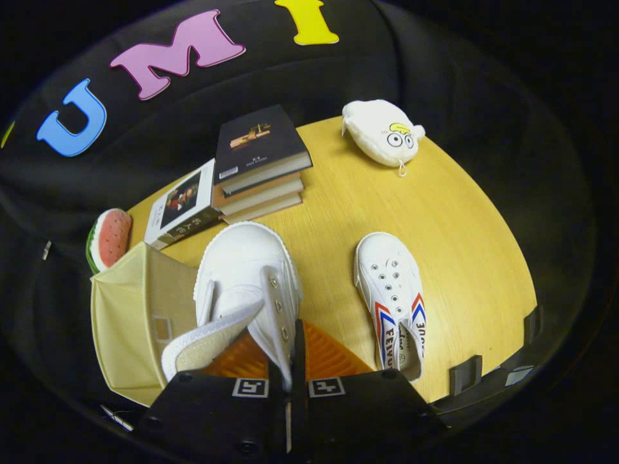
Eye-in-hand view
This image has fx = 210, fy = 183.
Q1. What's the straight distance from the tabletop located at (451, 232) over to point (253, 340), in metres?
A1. About 0.356 m apart.

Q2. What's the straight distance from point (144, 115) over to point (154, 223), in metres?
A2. About 0.429 m apart.

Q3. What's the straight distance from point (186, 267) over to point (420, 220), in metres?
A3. About 0.403 m apart.

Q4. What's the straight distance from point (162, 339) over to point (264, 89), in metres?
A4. About 0.766 m apart.

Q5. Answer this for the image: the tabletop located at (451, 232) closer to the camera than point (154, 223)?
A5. yes

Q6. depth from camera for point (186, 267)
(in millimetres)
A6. The depth is 288 mm.

